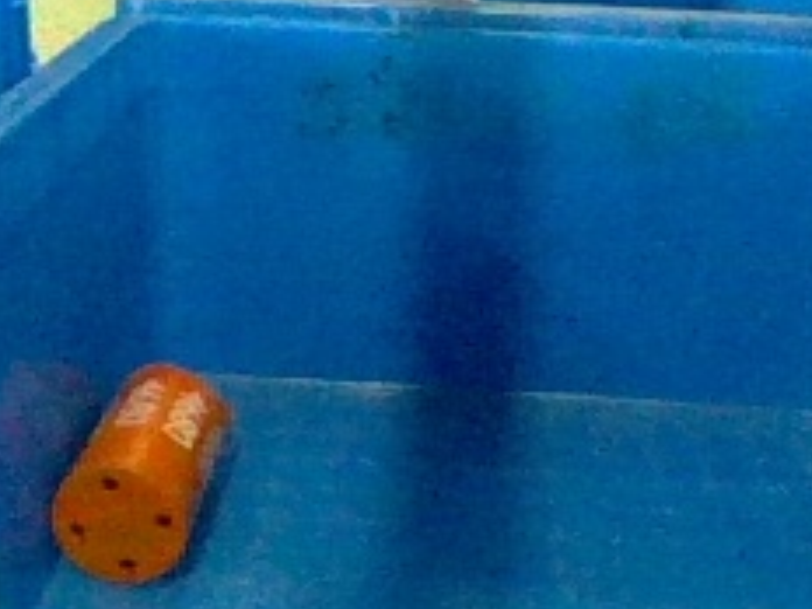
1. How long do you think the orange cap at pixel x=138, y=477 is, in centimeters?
About 7.7 centimetres.
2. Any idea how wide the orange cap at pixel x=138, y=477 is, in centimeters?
About 4.2 centimetres.
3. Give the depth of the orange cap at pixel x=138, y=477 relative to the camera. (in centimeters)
About 44.6 centimetres.
